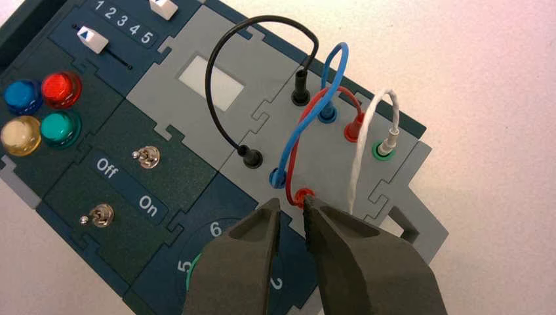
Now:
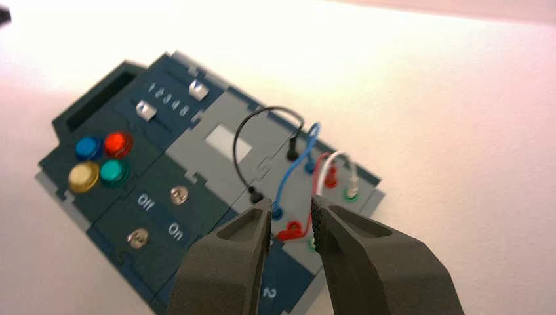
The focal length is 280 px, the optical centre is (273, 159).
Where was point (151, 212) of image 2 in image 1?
[115, 181]
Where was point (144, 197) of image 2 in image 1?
[104, 161]
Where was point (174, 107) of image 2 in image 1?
[133, 32]
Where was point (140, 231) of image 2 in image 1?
[103, 206]
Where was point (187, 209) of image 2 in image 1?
[161, 176]
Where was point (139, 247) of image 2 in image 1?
[104, 226]
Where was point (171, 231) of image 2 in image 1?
[143, 205]
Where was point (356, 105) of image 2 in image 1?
[384, 22]
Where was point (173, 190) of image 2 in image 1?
[141, 151]
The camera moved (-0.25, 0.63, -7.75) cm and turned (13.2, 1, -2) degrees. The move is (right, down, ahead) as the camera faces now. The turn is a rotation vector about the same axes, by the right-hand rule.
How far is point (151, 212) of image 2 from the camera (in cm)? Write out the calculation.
Match in image 1: (115, 181)
Lens distortion: small
Without the rotation = (115, 181) rotated by (-13.2, -1, 2) degrees = (99, 243)
Parallax in x = 99 − 151 = -52 px
Pixels from centre = 99 − 273 = -174 px
Depth = (focal length × move right − pixels from centre × move ahead) ÷ parallax = (280 × (-0.25) − (-174) × (-7.75)) ÷ (-52) = (-70 − 1348.5) ÷ (-52) = -1418.5 ÷ (-52) = 27.3 cm
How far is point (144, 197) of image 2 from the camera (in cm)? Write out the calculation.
Match in image 1: (104, 161)
Lens distortion: small
Without the rotation = (104, 161) rotated by (-13.2, -1, 2) degrees = (92, 221)
Parallax in x = 92 − 144 = -52 px
Pixels from centre = 92 − 273 = -181 px
Depth = (focal length × move right − pixels from centre × move ahead) ÷ parallax = (280 × (-0.25) − (-181) × (-7.75)) ÷ (-52) = (-70 − 1402.75) ÷ (-52) = -1472.75 ÷ (-52) = 28.3 cm
